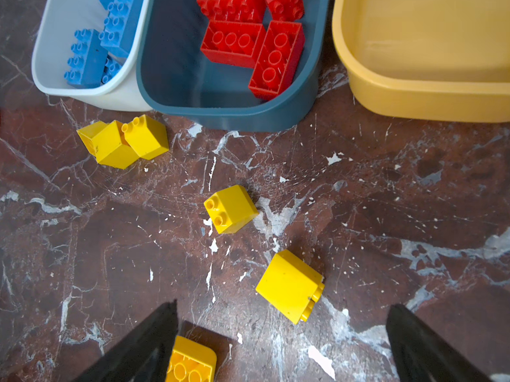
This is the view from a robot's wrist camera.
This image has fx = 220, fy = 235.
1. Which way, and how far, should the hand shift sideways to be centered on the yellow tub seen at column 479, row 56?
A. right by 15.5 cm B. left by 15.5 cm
A
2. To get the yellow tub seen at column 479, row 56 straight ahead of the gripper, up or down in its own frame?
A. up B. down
A
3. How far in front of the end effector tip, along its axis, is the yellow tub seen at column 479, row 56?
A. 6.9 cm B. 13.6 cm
B
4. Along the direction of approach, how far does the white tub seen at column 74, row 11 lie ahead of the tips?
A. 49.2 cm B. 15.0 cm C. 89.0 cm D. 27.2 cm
D
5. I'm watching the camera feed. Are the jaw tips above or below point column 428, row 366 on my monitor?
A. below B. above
B
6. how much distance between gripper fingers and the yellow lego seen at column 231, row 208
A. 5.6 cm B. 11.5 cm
B
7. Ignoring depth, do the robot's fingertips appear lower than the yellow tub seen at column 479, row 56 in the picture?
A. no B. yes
B
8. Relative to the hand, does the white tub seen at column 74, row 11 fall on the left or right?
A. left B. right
A
